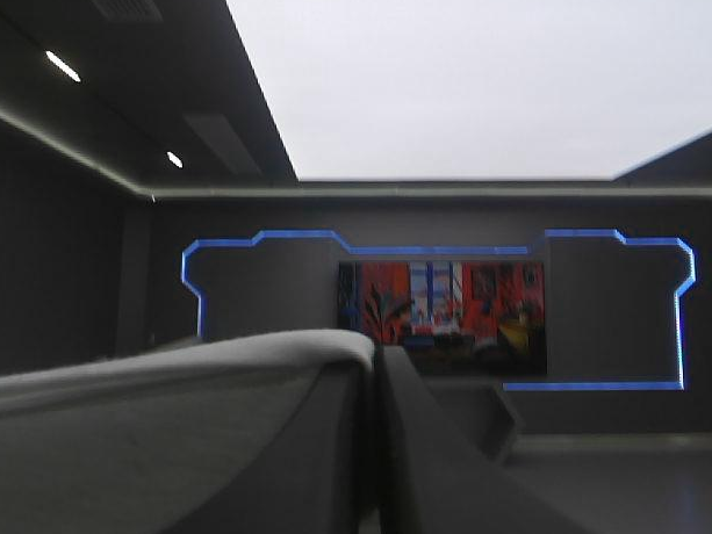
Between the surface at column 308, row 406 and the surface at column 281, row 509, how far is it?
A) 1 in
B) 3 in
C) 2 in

A

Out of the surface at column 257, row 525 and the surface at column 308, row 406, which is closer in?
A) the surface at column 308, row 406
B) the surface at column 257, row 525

B

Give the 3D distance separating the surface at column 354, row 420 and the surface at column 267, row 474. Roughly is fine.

1 in

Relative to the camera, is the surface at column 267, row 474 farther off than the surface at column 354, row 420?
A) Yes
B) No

B

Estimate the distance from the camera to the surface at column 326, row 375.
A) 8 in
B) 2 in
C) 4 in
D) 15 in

C

